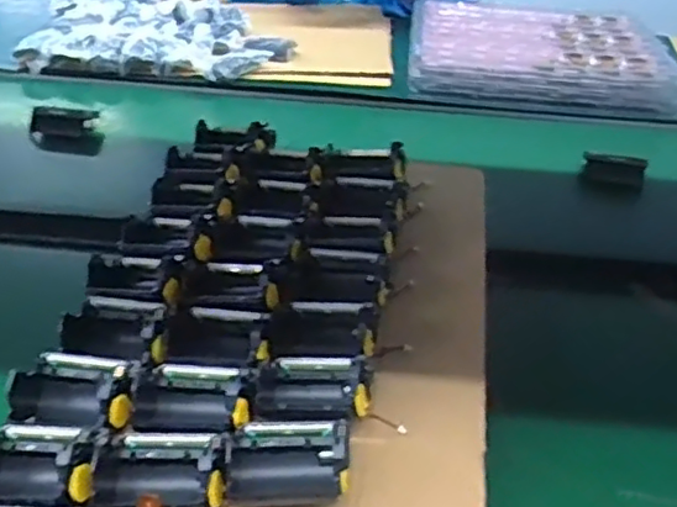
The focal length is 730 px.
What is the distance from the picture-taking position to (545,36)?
1049 mm

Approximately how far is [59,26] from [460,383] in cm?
84.7

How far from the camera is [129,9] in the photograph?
1.132 meters

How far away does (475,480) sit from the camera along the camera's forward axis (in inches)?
18.19

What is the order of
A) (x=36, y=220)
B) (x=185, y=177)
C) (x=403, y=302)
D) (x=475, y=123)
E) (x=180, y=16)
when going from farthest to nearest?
(x=180, y=16)
(x=475, y=123)
(x=36, y=220)
(x=185, y=177)
(x=403, y=302)

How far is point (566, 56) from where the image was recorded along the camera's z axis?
0.996 meters

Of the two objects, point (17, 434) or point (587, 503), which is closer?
point (17, 434)

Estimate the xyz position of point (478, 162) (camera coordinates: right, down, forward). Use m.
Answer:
(0.181, -0.118, 0.927)

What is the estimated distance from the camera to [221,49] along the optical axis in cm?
100.4

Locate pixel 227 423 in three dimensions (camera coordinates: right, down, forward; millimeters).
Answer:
(-66, 103, 457)

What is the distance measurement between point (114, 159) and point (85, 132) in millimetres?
46

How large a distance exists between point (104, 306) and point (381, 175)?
10.54 inches

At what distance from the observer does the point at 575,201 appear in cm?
89.4

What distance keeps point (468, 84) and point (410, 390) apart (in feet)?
1.860

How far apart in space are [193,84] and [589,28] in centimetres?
61.0

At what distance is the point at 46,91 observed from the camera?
100.2cm

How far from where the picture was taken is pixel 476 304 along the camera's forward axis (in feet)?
1.939

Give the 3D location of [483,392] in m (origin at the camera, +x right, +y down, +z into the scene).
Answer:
(0.101, 0.097, 0.510)

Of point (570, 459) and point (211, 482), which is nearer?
point (211, 482)

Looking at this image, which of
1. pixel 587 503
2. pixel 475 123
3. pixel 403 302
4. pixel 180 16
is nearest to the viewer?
pixel 587 503

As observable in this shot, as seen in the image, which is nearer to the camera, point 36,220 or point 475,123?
point 36,220

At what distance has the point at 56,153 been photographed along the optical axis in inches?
35.77

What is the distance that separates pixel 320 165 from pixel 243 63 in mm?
381
